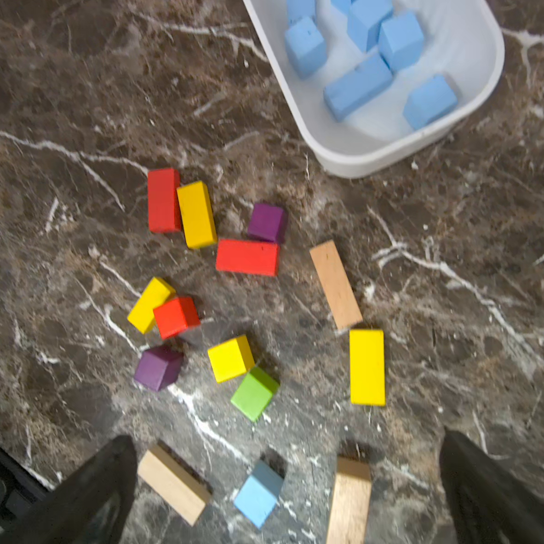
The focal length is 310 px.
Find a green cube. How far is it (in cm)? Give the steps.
Location: (253, 395)
Opposite edges: (240, 384), (268, 403)
Size in the image = sqrt((268 - 240)^2 + (403 - 384)^2) = 34 px
Actual size: about 2.9 cm
Distance from the camera = focal length * actual size / size in the image = 310 * 2.9 / 34 = 26.4 cm
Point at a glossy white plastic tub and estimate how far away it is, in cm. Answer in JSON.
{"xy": [354, 146], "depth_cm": 30.6}
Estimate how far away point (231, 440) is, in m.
0.306
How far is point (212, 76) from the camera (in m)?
0.341
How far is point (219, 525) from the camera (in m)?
0.302
